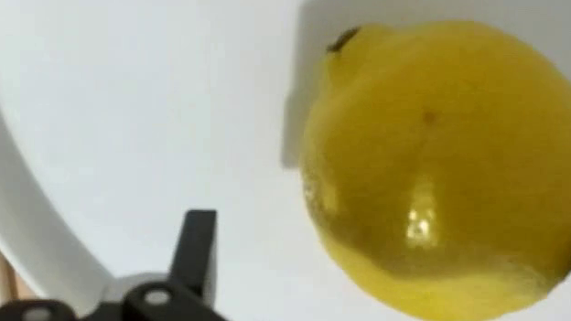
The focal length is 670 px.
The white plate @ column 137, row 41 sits 17.4 cm from the camera.
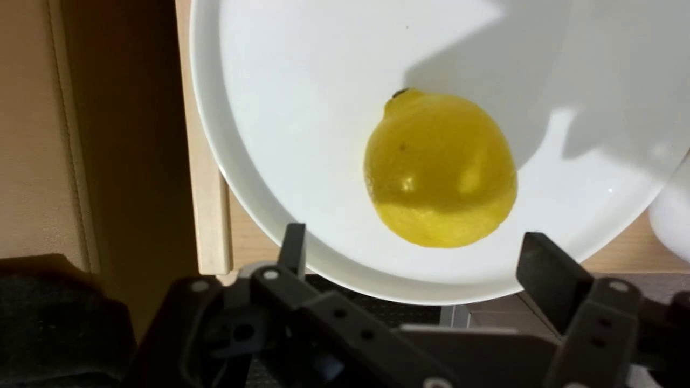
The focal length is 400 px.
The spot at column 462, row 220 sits 16.0 cm from the camera.
